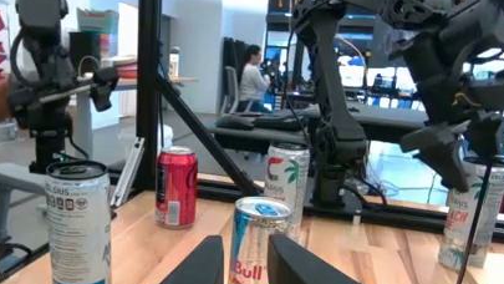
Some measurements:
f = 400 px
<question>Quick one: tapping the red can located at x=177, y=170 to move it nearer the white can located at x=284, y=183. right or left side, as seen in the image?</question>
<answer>left</answer>
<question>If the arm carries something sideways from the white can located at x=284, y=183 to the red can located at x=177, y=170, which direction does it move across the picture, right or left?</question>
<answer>left</answer>
